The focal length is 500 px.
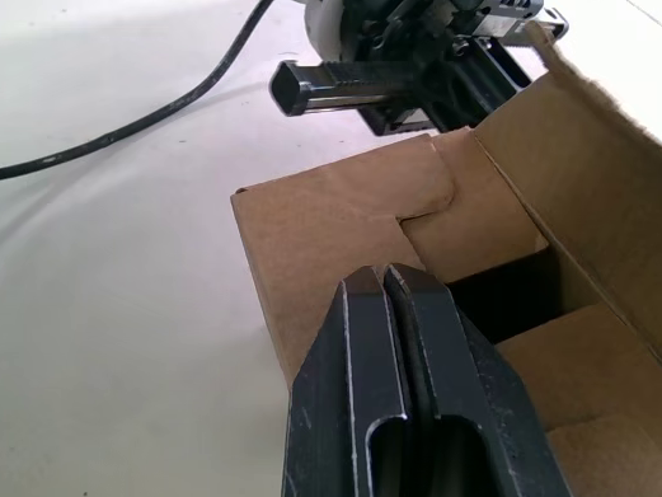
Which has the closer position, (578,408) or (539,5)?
(578,408)

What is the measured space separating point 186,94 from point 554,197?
0.174 meters

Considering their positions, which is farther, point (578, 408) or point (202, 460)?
point (202, 460)

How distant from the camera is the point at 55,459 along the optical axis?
13.7cm

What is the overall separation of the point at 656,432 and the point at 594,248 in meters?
0.036

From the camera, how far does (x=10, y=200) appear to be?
7.80 inches

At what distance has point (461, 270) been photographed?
0.110m

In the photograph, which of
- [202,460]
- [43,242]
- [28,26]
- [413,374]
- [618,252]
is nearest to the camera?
[413,374]

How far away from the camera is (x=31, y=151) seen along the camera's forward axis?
21.3cm

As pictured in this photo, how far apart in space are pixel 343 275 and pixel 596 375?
2.09 inches

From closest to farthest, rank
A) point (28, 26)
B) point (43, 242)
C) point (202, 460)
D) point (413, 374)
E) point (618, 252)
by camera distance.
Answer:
point (413, 374), point (618, 252), point (202, 460), point (43, 242), point (28, 26)

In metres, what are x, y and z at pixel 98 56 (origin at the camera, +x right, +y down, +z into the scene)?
(-0.116, -0.095, 0.248)

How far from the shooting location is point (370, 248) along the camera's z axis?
0.113m

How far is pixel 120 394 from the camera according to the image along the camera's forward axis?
0.148m

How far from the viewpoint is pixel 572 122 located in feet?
0.343

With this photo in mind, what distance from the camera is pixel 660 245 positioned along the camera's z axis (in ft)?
0.295

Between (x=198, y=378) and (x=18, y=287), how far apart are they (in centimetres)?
7.9

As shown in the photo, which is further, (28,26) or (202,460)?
(28,26)

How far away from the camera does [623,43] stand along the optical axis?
256 mm

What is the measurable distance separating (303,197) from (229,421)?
0.224 ft

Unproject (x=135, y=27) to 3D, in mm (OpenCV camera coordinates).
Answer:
(-102, -115, 260)

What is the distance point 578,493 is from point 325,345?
0.157 feet

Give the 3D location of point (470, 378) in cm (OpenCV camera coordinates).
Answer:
(1.9, 1.7, 6.5)
